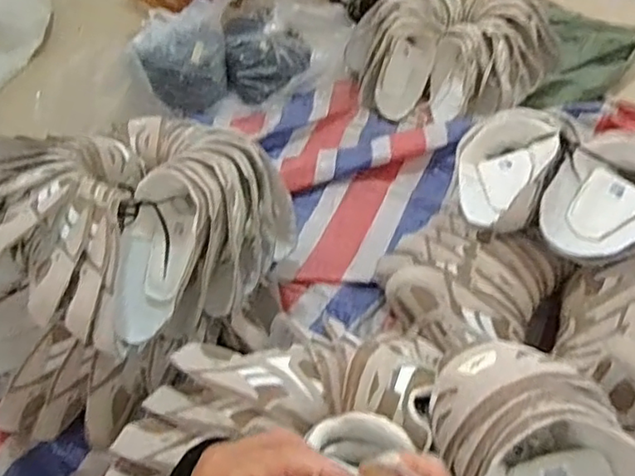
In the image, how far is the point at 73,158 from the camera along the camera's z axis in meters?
0.947

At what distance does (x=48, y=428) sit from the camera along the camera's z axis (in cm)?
86.7

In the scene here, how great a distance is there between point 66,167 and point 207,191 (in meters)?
0.237

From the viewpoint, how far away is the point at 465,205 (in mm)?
1021

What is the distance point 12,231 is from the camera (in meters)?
0.761

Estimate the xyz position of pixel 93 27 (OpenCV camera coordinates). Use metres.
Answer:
(-0.635, -0.595, 1.654)

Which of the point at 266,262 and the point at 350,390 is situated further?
the point at 266,262

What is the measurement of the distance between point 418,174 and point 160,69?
60.9 cm

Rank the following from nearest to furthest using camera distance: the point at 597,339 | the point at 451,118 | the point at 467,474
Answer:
the point at 467,474, the point at 597,339, the point at 451,118

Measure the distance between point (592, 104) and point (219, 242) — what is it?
951 millimetres

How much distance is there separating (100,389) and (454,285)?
1.742ft

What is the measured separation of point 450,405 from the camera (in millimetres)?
589

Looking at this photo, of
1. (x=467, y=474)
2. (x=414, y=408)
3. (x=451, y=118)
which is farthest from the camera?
(x=451, y=118)

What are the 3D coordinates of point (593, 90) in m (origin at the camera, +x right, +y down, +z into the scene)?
(0.640, -0.347, 1.480)

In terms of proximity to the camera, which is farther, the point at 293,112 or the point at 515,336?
the point at 293,112

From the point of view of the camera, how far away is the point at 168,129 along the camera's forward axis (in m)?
1.050

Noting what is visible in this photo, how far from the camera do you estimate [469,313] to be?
3.040 feet

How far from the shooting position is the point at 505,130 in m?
1.093

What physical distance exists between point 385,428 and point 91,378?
0.489 m

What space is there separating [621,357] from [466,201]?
0.324m

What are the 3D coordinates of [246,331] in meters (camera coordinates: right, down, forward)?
(-0.109, 0.138, 0.932)

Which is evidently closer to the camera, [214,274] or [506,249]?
[214,274]

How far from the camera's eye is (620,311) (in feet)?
2.982
